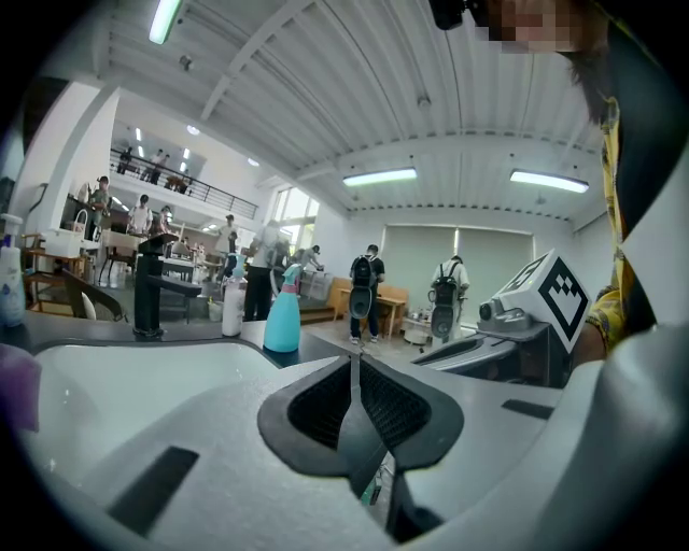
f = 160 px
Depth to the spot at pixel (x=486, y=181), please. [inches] 79.5 in
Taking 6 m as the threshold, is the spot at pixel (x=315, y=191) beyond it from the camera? Nope
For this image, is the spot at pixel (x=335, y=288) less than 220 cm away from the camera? Nope
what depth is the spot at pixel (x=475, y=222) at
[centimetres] 295.7 cm
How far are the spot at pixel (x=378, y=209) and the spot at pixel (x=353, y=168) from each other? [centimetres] 163.7 cm
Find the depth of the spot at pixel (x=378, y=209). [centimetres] 412.9 cm
